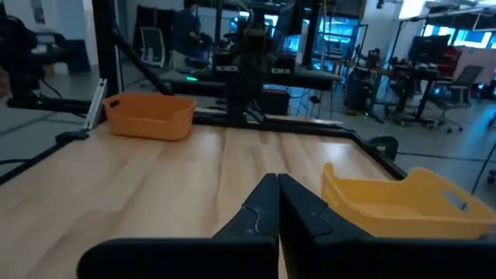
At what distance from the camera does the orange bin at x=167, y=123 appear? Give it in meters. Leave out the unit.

0.586

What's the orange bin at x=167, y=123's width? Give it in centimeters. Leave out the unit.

19.8

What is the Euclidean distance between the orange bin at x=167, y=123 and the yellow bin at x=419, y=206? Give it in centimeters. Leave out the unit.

52.6

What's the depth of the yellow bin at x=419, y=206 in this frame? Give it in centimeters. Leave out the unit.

42.3

